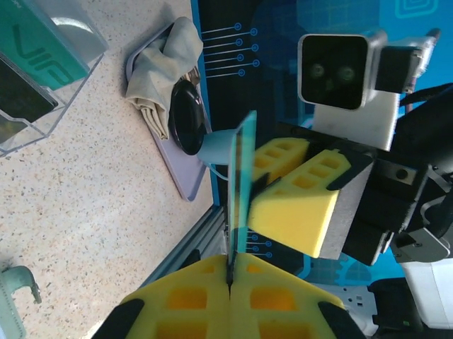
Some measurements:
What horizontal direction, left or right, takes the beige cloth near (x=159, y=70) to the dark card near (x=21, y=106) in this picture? Left
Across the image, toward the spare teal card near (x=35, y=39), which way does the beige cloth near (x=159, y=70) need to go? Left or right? Left
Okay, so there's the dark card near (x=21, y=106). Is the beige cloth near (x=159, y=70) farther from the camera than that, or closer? Farther
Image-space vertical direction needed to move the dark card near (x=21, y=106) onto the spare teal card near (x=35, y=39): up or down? Up
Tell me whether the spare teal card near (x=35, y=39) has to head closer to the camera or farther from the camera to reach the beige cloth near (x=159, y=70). Farther
